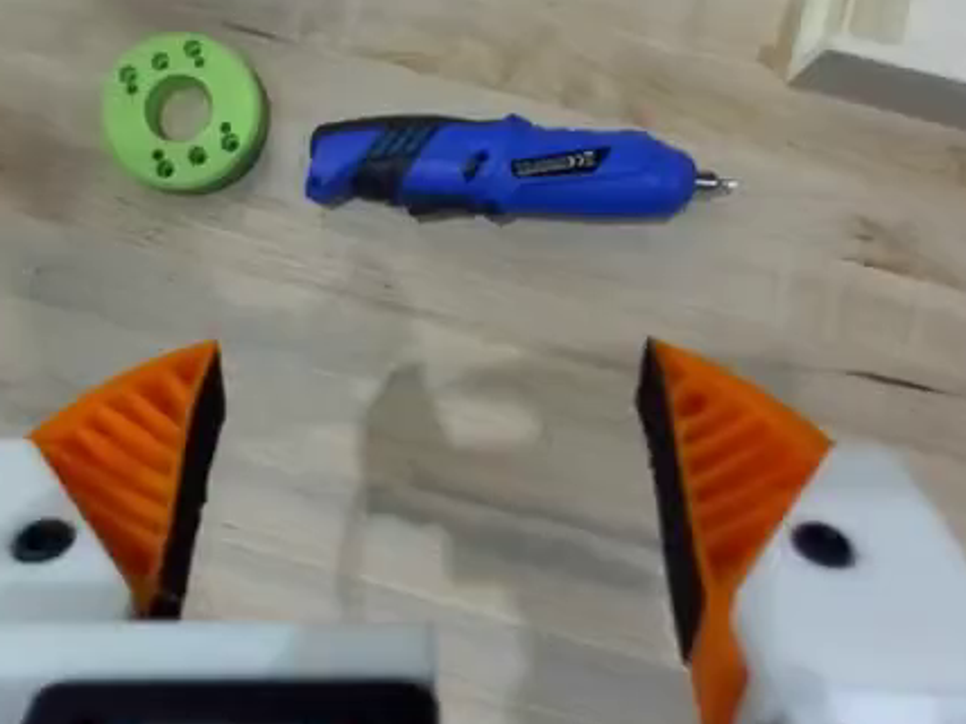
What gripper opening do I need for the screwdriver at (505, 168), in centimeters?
Somewhere near 5.2 cm.
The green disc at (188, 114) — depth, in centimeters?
47.2 cm.
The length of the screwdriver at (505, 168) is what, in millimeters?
It's about 203 mm long.
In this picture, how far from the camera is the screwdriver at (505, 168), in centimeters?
42.3 cm.
